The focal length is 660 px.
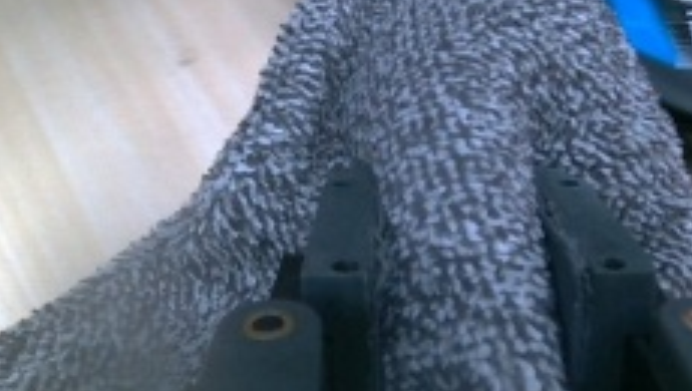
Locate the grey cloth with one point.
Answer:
[464,121]

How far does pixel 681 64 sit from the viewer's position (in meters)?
0.127

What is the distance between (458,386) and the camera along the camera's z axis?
72 mm

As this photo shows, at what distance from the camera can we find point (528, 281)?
7.5 cm

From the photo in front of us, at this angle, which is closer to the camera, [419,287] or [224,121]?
[419,287]

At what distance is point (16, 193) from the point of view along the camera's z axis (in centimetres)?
17.2

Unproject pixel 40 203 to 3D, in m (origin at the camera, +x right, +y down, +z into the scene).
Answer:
(-0.076, 0.002, 0.170)

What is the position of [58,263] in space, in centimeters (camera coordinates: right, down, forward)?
(-6.9, 1.6, 16.2)

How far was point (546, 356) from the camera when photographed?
0.071 meters

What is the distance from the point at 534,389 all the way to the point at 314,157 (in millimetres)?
50

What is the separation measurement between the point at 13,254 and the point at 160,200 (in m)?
0.038

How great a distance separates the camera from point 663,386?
0.062 m

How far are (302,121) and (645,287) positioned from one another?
2.30 inches

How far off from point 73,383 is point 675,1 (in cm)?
13.4

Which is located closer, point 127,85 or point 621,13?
point 621,13

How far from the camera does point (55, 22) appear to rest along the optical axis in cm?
19.5

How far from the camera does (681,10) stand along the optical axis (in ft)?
0.437

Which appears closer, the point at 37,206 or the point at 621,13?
the point at 621,13
